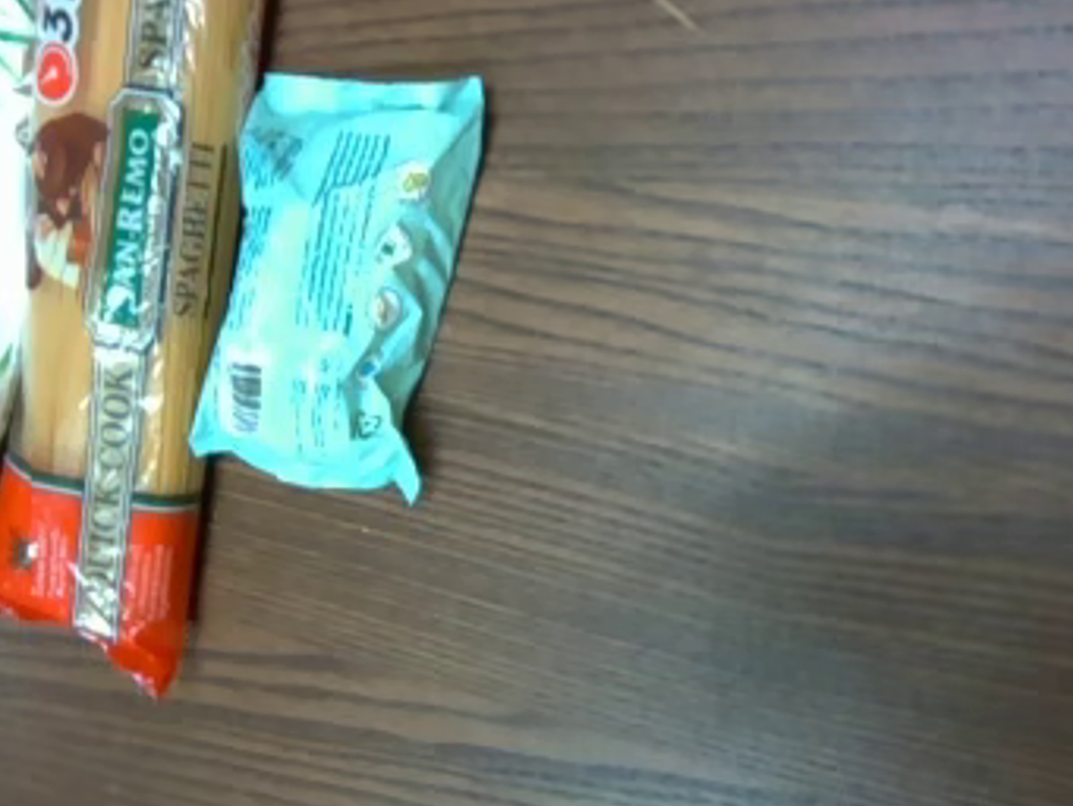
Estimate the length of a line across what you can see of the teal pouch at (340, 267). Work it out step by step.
True size ≈ 12.6 cm
Edges: (304, 486), (372, 82)
Apparent size = √((372 − 304)² + (486 − 82)²) = 410 px
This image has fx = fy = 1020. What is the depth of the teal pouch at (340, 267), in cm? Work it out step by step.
Distance = focal length × true size / apparent size = 1020 × 12.6 / 410 = 31.3 cm
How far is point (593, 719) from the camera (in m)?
0.319
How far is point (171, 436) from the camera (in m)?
0.343
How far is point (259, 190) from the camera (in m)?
0.314
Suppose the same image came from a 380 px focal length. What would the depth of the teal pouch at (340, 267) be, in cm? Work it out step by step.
Distance = focal length × true size / apparent size = 380 × 12.6 / 410 = 11.7 cm
